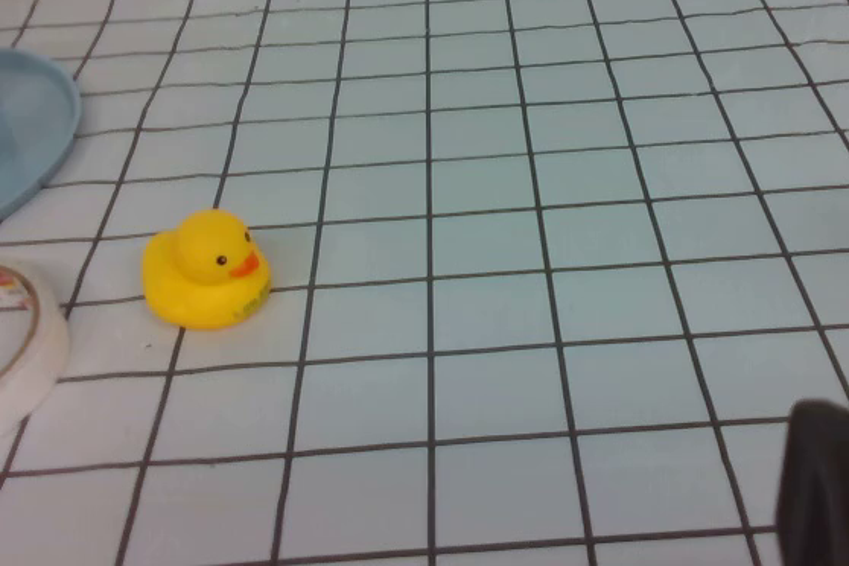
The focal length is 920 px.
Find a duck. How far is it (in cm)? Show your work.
Position in the image: (207, 271)
Endpoints: (150, 305), (256, 245)
Span in the image = √((256 − 150)² + (305 − 245)²) = 122 px
Actual span ≈ 4.2 cm
Distance from the camera = focal length × actual span ÷ span in the image = 920 × 4.2 ÷ 122 = 31.7 cm
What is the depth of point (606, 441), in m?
0.294
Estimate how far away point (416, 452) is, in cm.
29.3
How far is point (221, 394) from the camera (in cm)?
31.1
